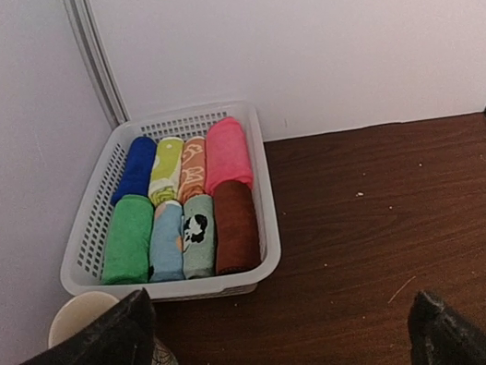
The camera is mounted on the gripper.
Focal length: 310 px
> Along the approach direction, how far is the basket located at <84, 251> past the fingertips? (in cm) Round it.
18
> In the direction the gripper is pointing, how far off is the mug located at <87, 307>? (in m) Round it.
0.09
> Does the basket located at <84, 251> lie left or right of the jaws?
left
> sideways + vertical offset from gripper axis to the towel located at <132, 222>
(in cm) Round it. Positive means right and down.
[-21, 16]
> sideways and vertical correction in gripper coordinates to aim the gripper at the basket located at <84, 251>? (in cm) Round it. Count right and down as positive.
[-25, 17]
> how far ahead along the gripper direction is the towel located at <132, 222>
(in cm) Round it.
25
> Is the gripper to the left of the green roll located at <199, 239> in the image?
no
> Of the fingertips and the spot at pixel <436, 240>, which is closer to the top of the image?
the spot at pixel <436, 240>
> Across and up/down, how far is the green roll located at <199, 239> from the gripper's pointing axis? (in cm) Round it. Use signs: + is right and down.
[-10, 16]
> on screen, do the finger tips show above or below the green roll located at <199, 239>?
below
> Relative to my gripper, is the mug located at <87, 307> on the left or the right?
left
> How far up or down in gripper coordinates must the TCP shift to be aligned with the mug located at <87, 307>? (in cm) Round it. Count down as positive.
14
